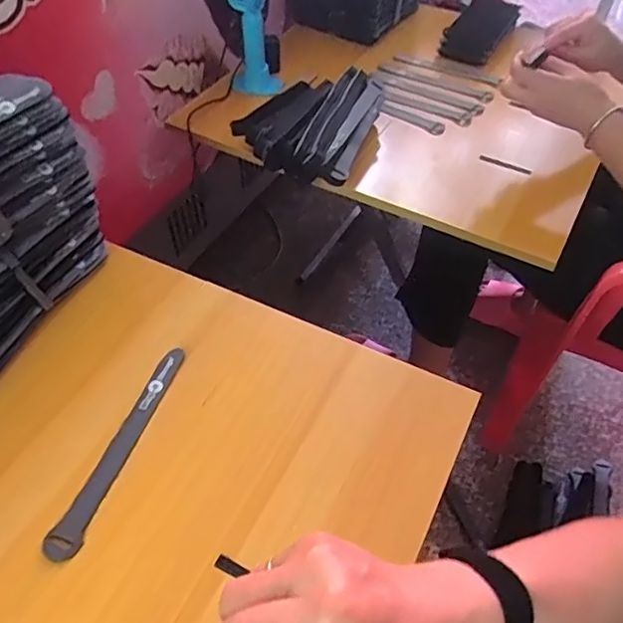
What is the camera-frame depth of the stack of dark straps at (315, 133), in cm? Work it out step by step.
Edges: (230, 124), (373, 124)
Real size across the line of sight ~ 19.8 cm
Apparent size = 373 - 230 = 143 px
Focal length ~ 570 px
Distance from the camera = focal length * real size / apparent size = 570 * 19.8 / 143 = 78.9 cm
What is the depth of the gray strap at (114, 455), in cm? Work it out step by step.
Edges: (185, 354), (51, 560)
Real size across the line of sight ~ 20.5 cm
Apparent size = sqrt((185 - 51)**2 + (560 - 354)**2) = 246 px
Distance from the camera = focal length * real size / apparent size = 570 * 20.5 / 246 = 47.5 cm
